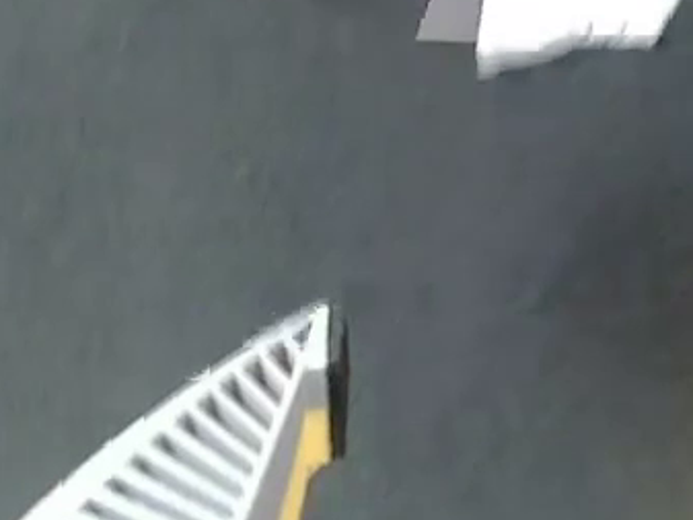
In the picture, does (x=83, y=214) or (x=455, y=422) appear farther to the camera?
(x=83, y=214)

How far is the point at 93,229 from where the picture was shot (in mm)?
224

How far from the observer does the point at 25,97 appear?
0.235 m

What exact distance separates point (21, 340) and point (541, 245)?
123mm

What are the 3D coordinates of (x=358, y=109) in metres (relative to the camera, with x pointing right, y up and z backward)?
(0.003, 0.034, -0.208)

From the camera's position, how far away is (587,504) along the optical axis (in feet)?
0.603

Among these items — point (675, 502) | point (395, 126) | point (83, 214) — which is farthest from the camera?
point (83, 214)

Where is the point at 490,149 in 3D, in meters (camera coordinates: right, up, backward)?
(0.031, 0.024, -0.198)

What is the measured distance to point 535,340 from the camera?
19.0cm

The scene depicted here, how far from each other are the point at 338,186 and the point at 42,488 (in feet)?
0.313

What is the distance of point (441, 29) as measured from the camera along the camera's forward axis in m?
0.204

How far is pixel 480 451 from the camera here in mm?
191

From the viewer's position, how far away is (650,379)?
18.3 centimetres

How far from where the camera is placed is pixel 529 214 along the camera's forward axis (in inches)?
7.61

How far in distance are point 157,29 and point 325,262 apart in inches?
2.87

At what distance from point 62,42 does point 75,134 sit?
2.5cm

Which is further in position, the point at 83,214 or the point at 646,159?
the point at 83,214

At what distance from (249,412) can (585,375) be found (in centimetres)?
9.7

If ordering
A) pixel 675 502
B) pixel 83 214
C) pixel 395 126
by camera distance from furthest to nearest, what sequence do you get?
pixel 83 214 > pixel 395 126 > pixel 675 502

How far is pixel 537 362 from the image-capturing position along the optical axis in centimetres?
19.0

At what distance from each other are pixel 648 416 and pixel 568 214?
42 mm

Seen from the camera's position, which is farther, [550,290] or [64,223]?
[64,223]

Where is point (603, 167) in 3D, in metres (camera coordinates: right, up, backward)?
(0.053, 0.019, -0.190)
